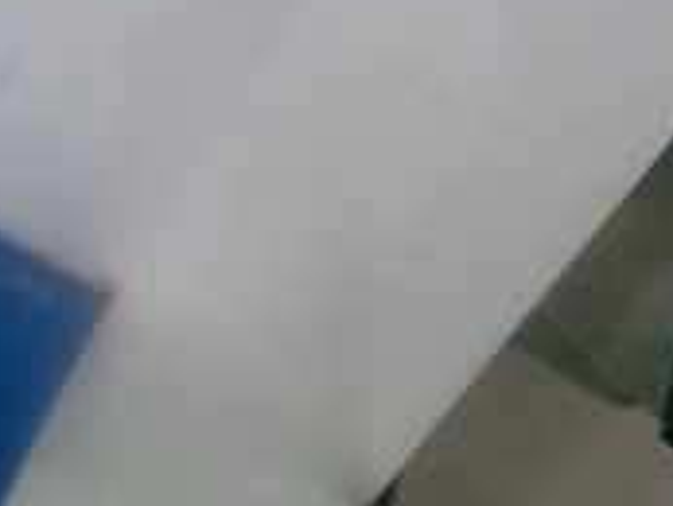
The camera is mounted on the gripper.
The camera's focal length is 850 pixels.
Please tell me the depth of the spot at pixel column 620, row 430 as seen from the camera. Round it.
Around 106 centimeters.
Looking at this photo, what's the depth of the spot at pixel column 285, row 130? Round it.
31 centimeters, roughly.
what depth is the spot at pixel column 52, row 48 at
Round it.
Approximately 30 centimeters.
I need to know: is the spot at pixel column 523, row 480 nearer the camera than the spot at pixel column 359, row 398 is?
No
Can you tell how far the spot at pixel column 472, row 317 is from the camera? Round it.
It's about 34 centimeters away.
